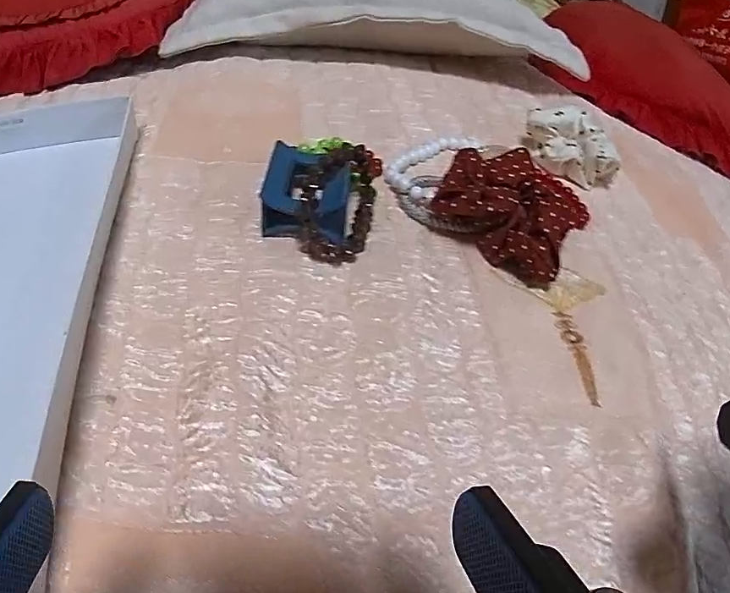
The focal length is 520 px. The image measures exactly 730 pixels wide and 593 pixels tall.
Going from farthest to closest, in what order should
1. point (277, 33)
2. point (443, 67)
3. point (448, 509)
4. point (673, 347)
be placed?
point (443, 67), point (277, 33), point (673, 347), point (448, 509)

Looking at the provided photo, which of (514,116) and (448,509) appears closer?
(448,509)

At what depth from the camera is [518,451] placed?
8.53 inches

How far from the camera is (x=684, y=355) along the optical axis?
0.28 metres

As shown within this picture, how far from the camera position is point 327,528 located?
180 mm

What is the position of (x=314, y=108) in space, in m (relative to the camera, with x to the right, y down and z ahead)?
(-0.036, -0.154, 0.407)

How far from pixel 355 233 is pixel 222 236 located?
75 millimetres

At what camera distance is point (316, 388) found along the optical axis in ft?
0.73

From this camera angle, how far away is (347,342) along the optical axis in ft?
0.80

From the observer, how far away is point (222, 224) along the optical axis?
0.955 ft

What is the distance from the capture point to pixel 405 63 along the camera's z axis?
0.52 meters

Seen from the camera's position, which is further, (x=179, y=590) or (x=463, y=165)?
(x=463, y=165)

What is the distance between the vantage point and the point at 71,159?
32.2 cm

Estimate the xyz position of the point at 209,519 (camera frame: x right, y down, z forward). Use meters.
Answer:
(-0.056, 0.083, 0.174)

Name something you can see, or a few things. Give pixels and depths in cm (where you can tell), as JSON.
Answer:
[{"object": "white pillow", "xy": [370, 2], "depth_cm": 44.9}, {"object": "dark red dotted scrunchie", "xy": [509, 209], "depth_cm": 28.6}, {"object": "white tray", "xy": [90, 209]}, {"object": "dark bead bracelet", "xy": [348, 226]}, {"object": "white pearl bracelet", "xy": [402, 165]}, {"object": "blue hair clip", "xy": [289, 200], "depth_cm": 27.6}]

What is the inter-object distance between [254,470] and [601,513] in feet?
0.50

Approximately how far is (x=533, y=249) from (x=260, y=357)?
0.16 m

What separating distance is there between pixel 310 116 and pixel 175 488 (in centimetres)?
30.8
